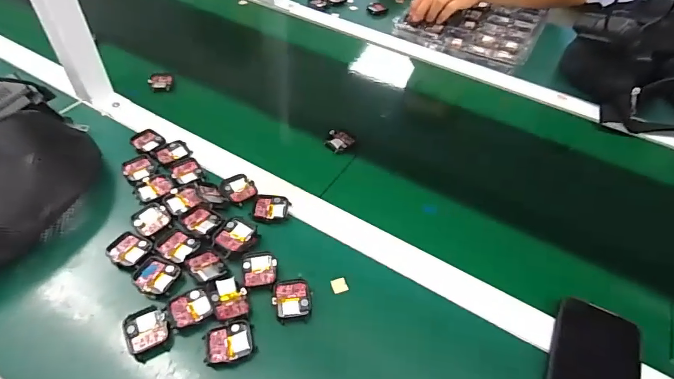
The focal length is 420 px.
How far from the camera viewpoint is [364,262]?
474 mm

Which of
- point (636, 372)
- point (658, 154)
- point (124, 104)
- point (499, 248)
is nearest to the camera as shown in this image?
point (636, 372)

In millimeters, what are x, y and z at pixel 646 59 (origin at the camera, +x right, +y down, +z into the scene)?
(506, -213, 681)

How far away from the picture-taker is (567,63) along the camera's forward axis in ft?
2.436

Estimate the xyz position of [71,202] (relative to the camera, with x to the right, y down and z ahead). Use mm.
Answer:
(-311, 15, 487)

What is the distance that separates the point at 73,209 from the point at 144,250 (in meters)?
0.127

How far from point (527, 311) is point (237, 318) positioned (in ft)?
1.002

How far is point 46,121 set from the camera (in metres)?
0.485

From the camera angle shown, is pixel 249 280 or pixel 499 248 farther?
pixel 499 248

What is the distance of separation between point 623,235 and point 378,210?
729 millimetres

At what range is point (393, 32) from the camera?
0.843 meters

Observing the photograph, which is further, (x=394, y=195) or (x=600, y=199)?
(x=600, y=199)

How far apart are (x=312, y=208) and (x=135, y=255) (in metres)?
0.207

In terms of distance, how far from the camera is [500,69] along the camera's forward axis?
0.776 m

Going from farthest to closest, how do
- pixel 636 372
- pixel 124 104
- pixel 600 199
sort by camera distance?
pixel 600 199 > pixel 124 104 > pixel 636 372

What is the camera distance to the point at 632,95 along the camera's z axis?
2.218ft

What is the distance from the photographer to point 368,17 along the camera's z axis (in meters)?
0.894

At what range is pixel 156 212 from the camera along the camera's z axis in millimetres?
497

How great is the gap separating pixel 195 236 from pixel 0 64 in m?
0.549

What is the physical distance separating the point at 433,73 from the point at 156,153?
0.993 meters

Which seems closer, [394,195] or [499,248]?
[499,248]

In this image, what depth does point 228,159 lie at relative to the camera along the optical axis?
0.564 m

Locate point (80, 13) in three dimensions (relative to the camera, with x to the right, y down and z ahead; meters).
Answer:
(-0.348, -0.238, 0.566)
